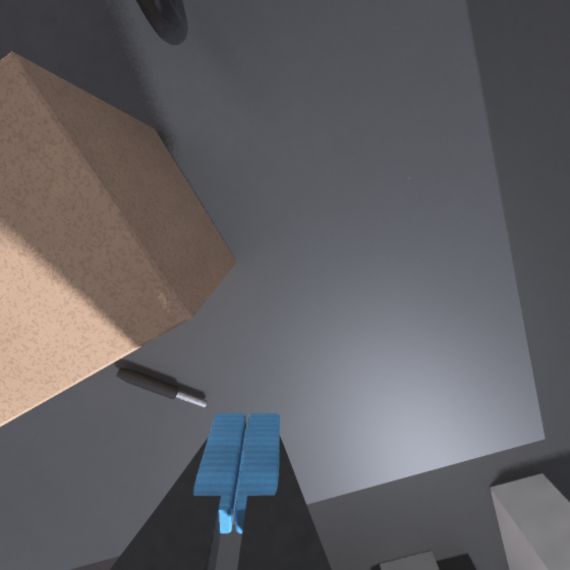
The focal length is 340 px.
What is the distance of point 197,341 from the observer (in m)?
0.190

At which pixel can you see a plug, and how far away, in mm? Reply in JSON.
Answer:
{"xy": [157, 386], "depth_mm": 189}

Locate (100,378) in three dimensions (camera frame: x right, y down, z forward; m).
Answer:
(-0.106, 0.053, 0.195)

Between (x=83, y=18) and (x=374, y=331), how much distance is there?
0.204 metres

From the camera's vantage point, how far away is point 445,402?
198 millimetres

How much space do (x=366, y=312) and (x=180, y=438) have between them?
0.437ft

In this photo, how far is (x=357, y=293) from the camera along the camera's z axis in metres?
0.183

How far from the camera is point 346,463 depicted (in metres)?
0.209

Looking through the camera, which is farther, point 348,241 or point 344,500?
point 344,500

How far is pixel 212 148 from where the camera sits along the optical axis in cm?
16.5

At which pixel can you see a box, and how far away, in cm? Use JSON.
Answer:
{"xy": [89, 237], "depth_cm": 8.7}

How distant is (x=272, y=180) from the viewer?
16.9cm

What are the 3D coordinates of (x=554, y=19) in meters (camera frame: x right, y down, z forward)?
(0.738, -0.727, 0.935)

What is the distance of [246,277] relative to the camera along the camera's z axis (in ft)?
0.593

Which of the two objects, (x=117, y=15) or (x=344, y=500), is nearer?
(x=117, y=15)

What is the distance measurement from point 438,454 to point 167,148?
230 mm

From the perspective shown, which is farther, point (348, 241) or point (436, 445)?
point (436, 445)

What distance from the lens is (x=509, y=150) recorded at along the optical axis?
1016 mm

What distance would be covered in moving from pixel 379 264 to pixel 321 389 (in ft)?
0.258
